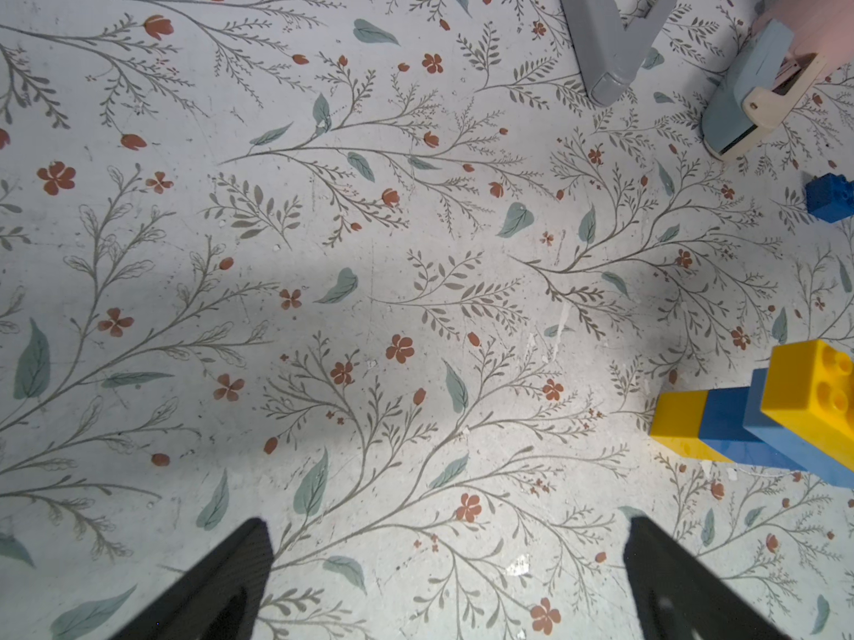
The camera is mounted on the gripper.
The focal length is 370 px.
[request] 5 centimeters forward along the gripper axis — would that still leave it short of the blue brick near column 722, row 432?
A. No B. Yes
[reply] B
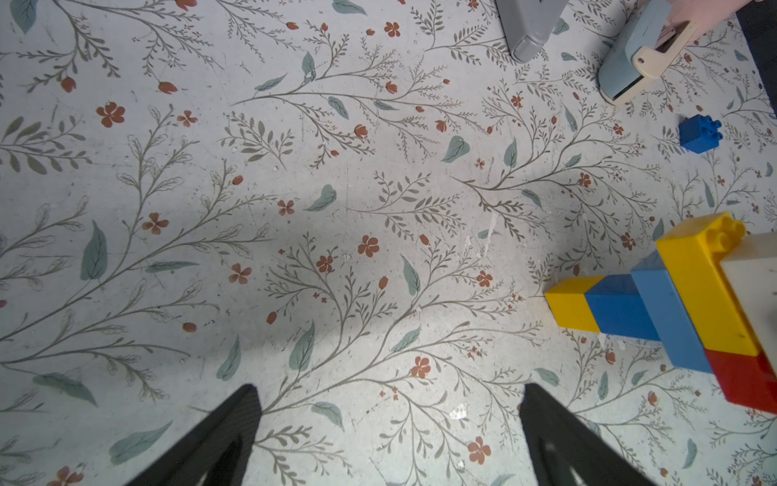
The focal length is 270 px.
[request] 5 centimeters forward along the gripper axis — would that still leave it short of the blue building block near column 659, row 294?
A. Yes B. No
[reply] A
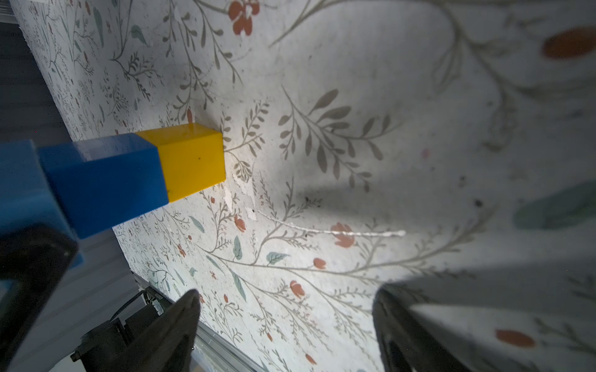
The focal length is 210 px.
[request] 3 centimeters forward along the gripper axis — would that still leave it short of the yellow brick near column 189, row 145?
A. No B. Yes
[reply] B
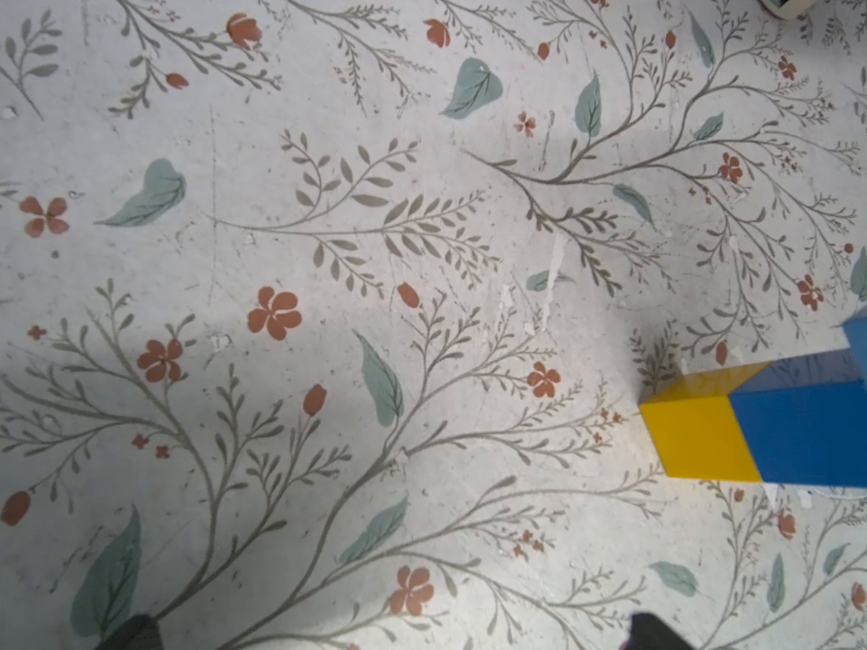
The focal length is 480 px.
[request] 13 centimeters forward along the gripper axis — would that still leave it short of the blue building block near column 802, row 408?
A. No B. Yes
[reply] A
